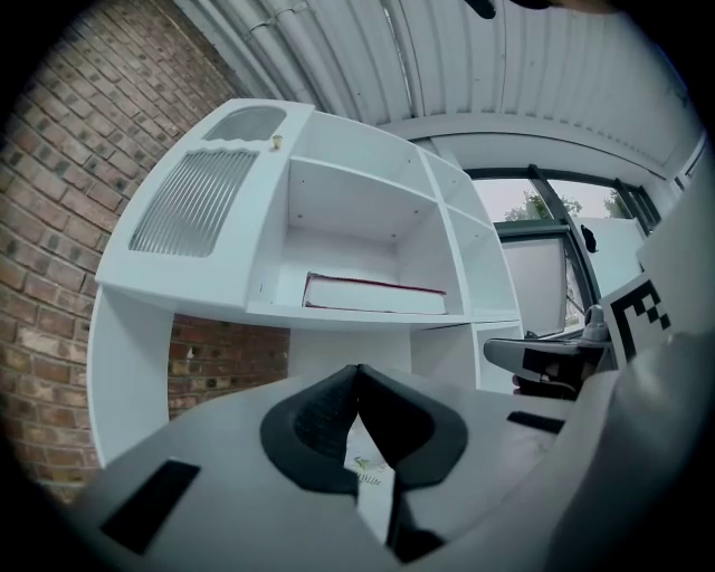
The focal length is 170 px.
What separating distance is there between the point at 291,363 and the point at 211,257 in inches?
34.74

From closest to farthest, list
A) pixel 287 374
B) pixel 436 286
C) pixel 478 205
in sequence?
pixel 436 286 < pixel 478 205 < pixel 287 374

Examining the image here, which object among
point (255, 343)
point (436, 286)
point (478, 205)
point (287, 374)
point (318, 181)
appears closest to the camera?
point (318, 181)

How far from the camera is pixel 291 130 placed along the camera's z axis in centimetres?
31.9

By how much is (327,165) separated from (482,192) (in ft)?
6.062

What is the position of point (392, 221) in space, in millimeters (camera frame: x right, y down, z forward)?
(113, -195, 521)

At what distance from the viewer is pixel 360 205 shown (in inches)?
17.90

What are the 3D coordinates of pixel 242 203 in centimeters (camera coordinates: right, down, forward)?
(-17.9, -12.2, 22.0)

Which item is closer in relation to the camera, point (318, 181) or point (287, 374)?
point (318, 181)

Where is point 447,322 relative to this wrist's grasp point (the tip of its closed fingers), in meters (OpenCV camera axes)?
(0.169, 0.026, 0.195)

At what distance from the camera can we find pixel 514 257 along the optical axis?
99.3 centimetres

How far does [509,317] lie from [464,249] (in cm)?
36.9

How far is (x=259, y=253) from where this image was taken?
0.756 ft

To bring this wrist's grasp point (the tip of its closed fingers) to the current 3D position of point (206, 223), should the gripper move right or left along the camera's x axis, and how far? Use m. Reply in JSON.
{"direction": "left", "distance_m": 0.241}

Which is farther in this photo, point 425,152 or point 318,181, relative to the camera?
point 425,152

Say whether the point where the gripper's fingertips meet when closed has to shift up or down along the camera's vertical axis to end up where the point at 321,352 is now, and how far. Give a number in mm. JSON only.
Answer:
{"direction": "down", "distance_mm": 341}

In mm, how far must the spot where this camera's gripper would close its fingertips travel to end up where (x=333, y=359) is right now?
849

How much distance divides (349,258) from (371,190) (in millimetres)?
239

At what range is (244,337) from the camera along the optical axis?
0.642 metres

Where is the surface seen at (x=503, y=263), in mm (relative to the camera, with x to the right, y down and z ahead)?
(524, -68, 495)

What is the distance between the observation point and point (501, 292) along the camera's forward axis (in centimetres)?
49.7

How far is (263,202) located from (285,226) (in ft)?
0.773

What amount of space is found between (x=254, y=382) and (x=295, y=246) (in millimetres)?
659

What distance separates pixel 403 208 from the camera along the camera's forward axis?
1.518ft

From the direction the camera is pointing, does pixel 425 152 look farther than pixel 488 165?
No

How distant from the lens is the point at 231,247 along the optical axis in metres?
0.196

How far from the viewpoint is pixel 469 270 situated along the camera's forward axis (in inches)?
25.04
